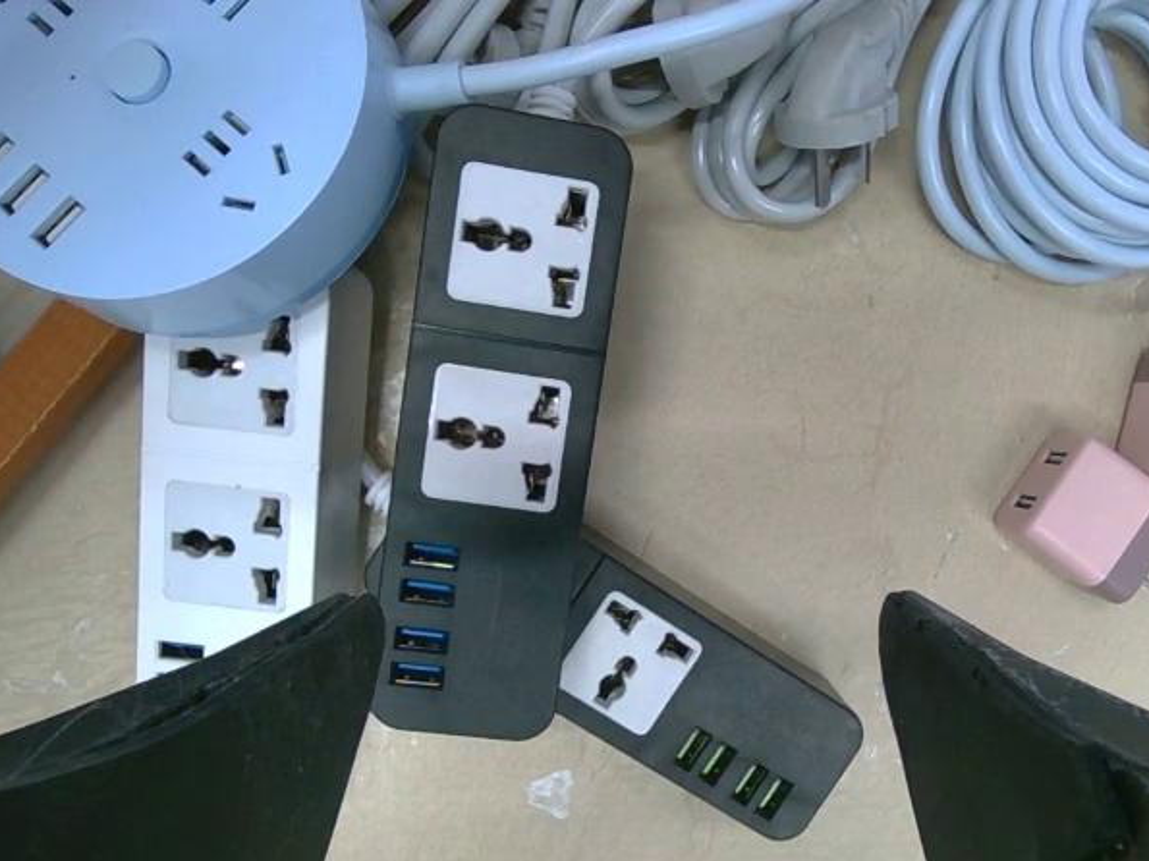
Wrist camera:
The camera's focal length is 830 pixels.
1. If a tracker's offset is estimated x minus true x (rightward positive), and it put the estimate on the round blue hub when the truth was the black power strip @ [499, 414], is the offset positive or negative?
negative
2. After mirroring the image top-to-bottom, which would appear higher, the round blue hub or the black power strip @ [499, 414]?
the black power strip
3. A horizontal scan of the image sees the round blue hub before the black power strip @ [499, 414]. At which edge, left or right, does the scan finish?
right
